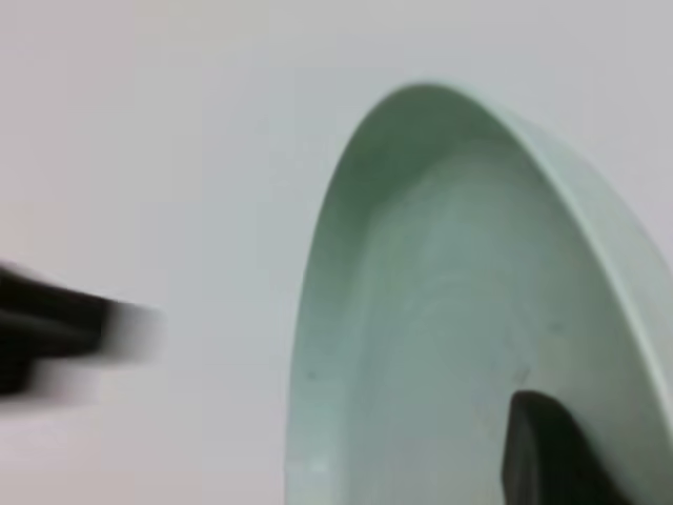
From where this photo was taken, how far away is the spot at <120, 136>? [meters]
0.575m

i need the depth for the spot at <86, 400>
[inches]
24.1in

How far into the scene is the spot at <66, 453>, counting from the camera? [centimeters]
61.8cm

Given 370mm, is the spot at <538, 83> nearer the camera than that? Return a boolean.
false

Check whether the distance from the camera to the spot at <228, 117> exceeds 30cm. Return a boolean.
true

